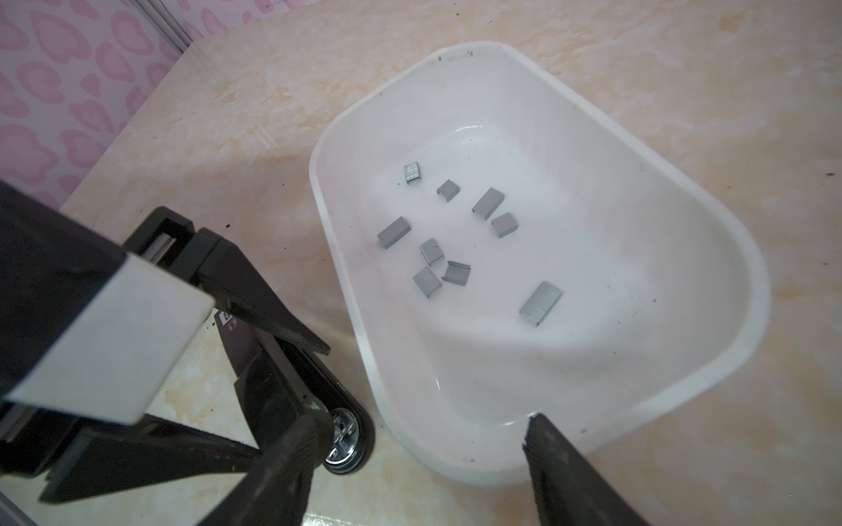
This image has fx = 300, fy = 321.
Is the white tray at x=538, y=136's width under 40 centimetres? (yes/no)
Yes.
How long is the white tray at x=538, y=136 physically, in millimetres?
246 millimetres.
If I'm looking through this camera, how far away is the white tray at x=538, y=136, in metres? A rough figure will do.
0.21 metres.
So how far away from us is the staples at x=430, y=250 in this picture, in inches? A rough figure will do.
9 inches.
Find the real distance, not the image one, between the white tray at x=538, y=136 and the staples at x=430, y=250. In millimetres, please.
107 millimetres.
